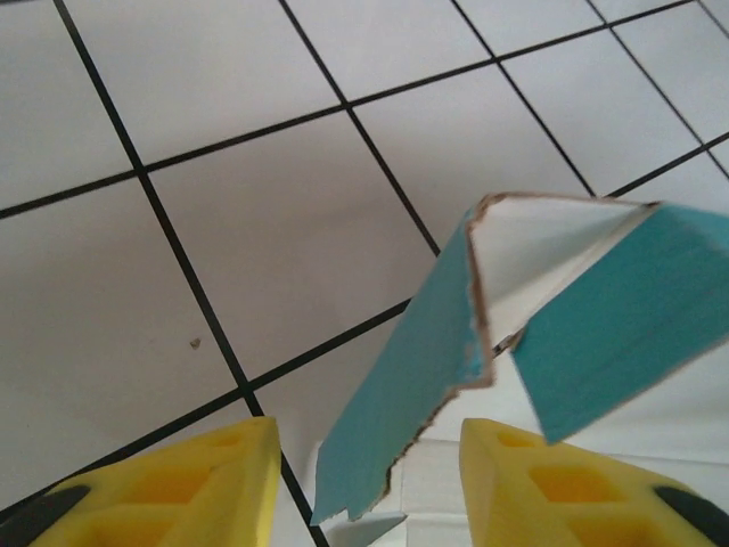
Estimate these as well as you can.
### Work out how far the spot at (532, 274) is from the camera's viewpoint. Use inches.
It's about 3.1 in away.

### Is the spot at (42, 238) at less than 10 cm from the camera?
No

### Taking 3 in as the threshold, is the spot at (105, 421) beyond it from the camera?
Yes

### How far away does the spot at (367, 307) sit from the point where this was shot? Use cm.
18.8 cm from the camera.

